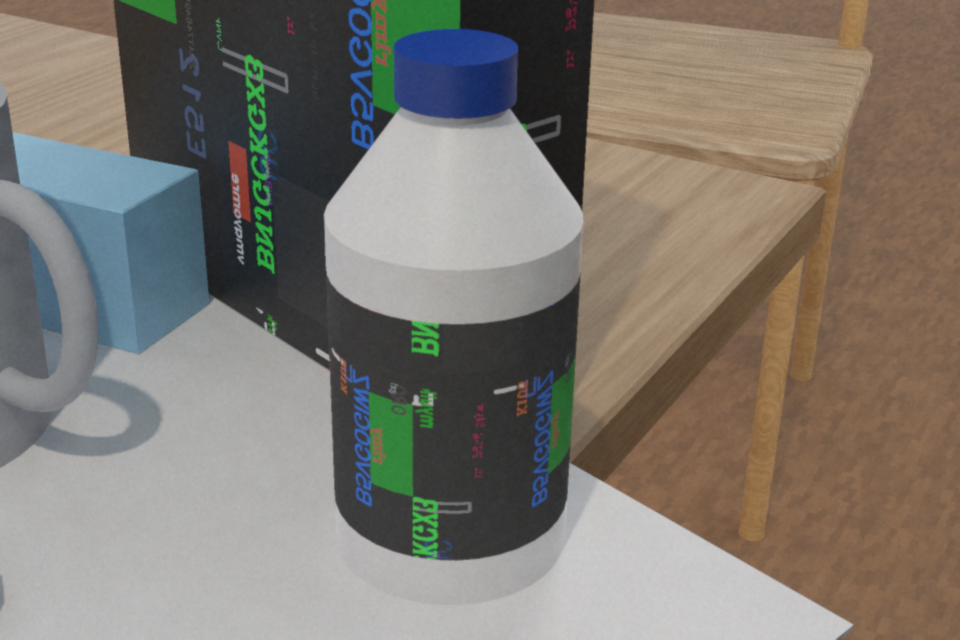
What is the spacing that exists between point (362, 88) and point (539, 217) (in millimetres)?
105

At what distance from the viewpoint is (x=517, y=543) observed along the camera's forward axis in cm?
36.6

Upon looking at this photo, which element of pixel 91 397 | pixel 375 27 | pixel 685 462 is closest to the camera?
pixel 375 27

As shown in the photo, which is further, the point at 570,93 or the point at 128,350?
the point at 128,350

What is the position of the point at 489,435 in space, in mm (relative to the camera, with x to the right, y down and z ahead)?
(2, 29, 345)

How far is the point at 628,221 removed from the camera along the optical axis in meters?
0.602

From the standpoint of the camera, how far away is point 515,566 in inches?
14.53

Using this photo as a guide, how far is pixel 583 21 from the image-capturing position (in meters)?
0.403

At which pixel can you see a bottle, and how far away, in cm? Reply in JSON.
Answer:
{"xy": [452, 335], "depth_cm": 33.0}

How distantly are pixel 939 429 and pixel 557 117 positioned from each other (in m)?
1.463

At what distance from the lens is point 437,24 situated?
0.377m

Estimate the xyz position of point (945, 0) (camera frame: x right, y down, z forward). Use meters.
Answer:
(1.235, -0.848, 3.632)

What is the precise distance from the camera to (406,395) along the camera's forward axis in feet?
1.115

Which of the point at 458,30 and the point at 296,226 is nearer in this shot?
the point at 458,30

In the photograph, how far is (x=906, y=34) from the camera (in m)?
3.339

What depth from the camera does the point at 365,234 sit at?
0.330 meters

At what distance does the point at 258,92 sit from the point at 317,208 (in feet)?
0.146

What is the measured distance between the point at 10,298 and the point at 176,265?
3.62 inches
